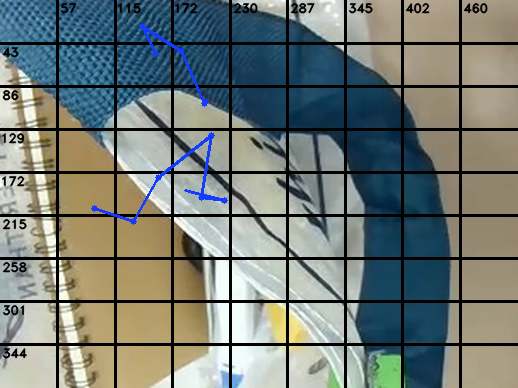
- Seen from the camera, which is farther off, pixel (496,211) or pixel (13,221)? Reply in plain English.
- I think pixel (496,211).
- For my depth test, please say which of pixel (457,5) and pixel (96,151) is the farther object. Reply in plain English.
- Pixel (457,5) is the farther one.
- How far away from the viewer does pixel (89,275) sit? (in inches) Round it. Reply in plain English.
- 11 inches from the camera.
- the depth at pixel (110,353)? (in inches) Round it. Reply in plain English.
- Around 11 inches.
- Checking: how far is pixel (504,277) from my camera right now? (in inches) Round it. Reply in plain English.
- Around 13 inches.
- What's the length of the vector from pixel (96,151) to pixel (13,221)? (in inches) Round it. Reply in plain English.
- Around 2 inches, point to point.
